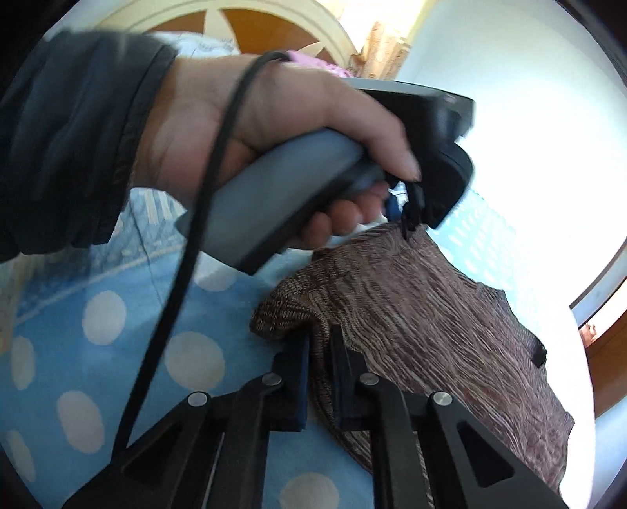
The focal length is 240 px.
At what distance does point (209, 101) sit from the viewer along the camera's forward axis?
6.4 centimetres

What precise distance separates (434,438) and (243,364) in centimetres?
8.0

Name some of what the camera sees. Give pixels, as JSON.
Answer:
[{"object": "dark sleeve", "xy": [71, 137]}, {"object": "sweater", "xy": [412, 313]}]

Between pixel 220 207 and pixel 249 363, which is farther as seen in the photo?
pixel 249 363

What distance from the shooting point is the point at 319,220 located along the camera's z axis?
0.10 metres

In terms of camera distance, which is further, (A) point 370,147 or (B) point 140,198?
(B) point 140,198

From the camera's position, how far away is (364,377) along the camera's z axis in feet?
0.24

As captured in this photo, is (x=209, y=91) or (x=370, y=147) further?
(x=370, y=147)

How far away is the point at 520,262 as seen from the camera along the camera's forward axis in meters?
0.45

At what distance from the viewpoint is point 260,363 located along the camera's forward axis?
100 millimetres

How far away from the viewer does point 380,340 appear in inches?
5.43

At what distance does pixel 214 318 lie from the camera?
4.09 inches

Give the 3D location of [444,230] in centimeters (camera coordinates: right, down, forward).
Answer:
(19.3, -6.0, 32.4)

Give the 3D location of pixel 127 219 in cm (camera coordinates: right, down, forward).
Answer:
(-11.7, -3.1, 11.3)

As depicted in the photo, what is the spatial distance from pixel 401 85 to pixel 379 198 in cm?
6.5

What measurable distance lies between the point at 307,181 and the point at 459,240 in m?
0.34

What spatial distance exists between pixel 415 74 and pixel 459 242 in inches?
86.63

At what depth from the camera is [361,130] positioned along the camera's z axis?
85mm
